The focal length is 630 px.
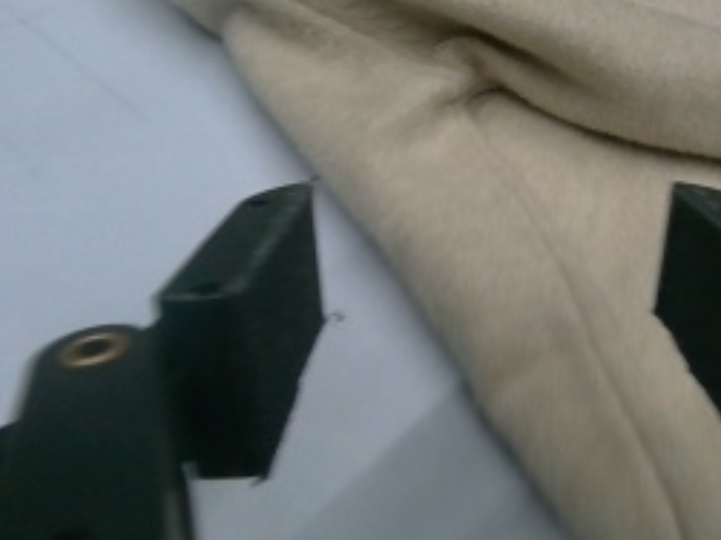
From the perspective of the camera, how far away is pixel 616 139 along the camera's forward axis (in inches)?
6.92

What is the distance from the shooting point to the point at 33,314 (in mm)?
152

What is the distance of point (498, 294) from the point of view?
0.14 meters

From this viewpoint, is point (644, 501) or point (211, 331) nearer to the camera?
point (211, 331)

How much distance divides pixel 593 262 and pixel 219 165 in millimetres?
104

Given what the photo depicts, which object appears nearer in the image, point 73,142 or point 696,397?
point 696,397

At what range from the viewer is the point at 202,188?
174 millimetres

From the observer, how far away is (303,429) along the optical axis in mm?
131

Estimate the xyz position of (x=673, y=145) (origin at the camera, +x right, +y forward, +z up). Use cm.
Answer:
(9.1, 16.9, 3.6)

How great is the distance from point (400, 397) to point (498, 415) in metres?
0.02

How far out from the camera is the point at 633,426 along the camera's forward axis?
0.396 ft

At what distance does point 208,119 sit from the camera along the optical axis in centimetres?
19.1

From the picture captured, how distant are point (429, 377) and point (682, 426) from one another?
0.177 ft

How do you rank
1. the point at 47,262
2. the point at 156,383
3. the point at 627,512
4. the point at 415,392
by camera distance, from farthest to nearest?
1. the point at 47,262
2. the point at 415,392
3. the point at 627,512
4. the point at 156,383

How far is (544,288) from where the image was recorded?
137 mm

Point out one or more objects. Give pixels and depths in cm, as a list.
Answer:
- white table [7,142]: 18.8 cm

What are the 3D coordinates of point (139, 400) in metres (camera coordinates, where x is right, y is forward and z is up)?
(-0.023, 0.070, -0.014)

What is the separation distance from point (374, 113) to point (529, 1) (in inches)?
2.11
